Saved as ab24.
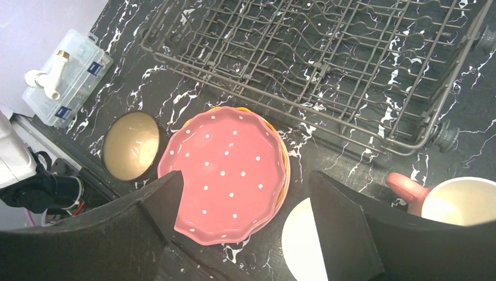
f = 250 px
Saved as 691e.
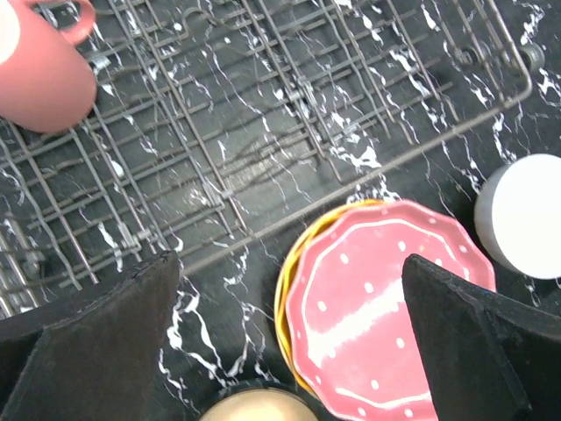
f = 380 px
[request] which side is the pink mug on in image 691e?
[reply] left
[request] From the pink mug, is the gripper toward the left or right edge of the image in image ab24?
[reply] left
